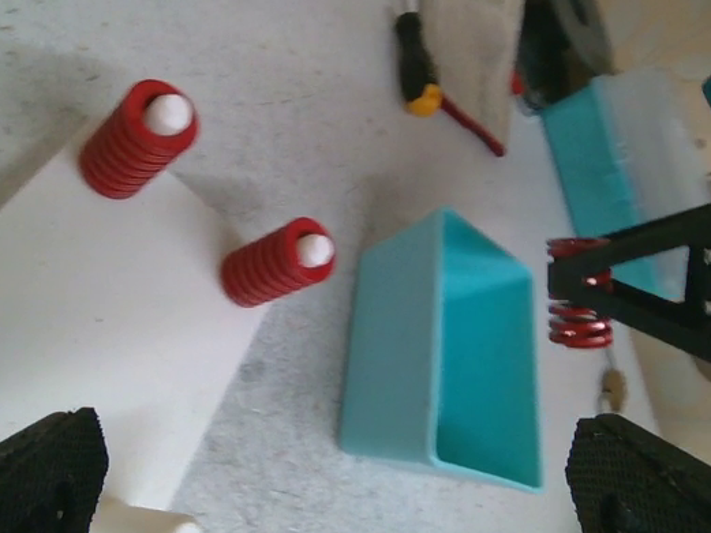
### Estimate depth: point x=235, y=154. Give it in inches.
Around 12 inches.

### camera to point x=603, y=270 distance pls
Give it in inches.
Around 9 inches.

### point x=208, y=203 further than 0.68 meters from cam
No.

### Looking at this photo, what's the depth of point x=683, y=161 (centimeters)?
Around 57 centimeters.

